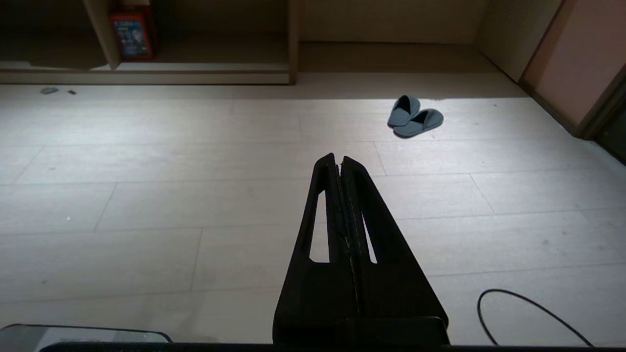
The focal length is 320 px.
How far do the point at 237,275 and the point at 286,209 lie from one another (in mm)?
250

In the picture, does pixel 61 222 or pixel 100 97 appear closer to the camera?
pixel 61 222

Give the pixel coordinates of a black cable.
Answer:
(535,304)

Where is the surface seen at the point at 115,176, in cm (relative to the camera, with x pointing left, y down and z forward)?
(64.6, -0.2, 101.8)

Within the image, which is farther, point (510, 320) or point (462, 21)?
point (462, 21)

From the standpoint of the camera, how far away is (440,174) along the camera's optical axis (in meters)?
1.112

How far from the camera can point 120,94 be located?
1.367 metres

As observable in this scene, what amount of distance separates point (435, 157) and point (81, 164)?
123.9cm

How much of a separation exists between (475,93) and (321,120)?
817 millimetres

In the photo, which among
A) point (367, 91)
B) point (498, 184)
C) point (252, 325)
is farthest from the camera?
point (367, 91)

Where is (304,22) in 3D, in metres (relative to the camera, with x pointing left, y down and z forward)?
(0.055, -0.882, 1.793)

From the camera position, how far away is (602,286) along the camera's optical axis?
0.823 metres

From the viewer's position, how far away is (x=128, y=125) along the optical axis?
1.213 m

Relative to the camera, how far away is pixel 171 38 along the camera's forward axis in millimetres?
1625

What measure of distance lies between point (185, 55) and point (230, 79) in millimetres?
267

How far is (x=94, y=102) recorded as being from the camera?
130.7cm

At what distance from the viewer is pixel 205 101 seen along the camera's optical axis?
136.2 cm

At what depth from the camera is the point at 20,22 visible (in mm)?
1622
